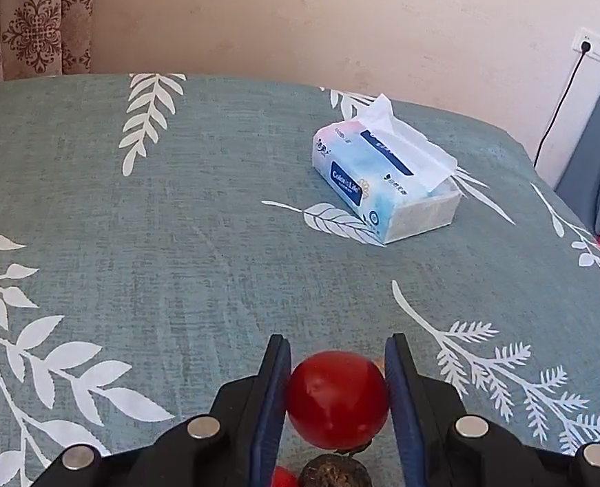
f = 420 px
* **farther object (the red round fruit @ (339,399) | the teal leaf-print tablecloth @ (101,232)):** the teal leaf-print tablecloth
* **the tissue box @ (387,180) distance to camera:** 0.349 m
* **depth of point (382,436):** 0.235 m
